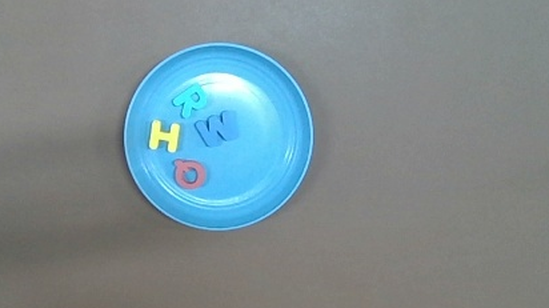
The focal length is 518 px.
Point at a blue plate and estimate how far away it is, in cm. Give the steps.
Location: (258, 148)
Opposite edges: (122, 136), (312, 136)
Size in the image = 312 - 122 = 190 px
True size: about 19.8 cm
Distance = focal length * true size / size in the image = 518 * 19.8 / 190 = 54.0 cm
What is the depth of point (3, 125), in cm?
55.5
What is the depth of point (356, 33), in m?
0.537
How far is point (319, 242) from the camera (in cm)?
59.2
